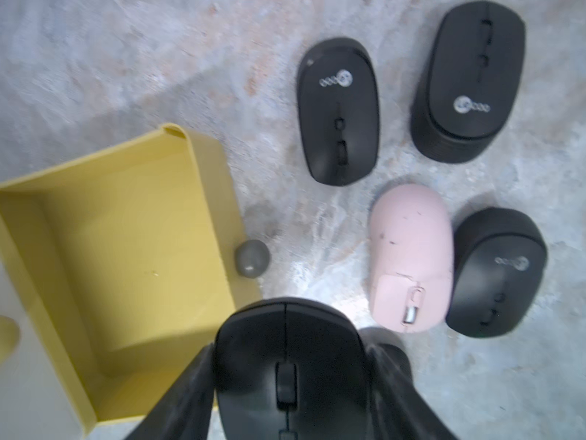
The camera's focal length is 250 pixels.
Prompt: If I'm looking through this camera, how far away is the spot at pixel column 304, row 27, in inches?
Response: About 7.9 inches from the camera.

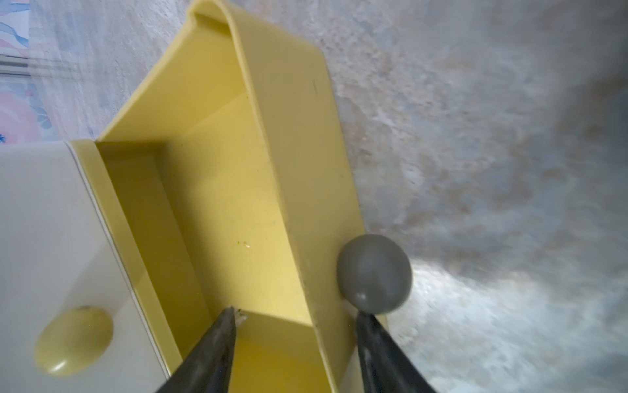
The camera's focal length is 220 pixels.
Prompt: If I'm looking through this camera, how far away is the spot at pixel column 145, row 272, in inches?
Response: About 6.2 inches from the camera.

